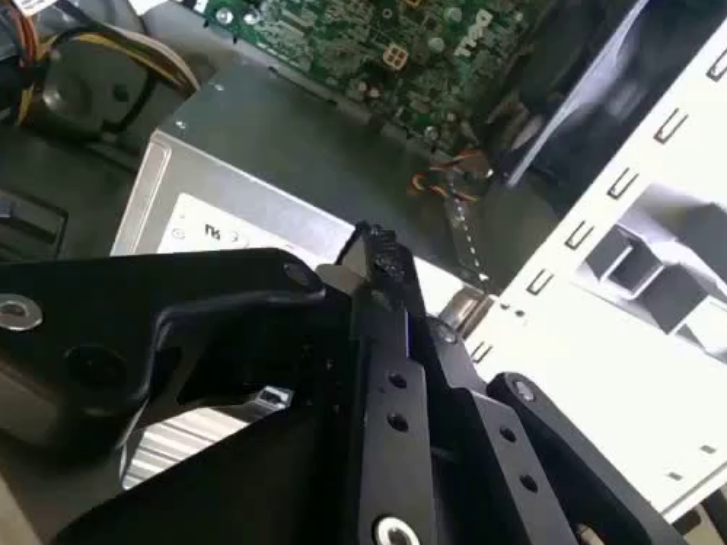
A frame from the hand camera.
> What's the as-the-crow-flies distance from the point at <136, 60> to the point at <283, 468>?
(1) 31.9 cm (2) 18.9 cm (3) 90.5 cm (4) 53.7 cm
(1)
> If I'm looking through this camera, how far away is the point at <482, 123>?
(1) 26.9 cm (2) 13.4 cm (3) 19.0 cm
(1)
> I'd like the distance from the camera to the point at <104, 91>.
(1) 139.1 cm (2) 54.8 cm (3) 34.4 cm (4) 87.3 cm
(3)
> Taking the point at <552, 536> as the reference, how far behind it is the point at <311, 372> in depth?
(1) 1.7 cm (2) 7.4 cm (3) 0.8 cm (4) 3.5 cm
(4)
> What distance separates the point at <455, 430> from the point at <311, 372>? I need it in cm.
2.9 cm
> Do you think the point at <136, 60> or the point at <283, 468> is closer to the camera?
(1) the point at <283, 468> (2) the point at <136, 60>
(1)
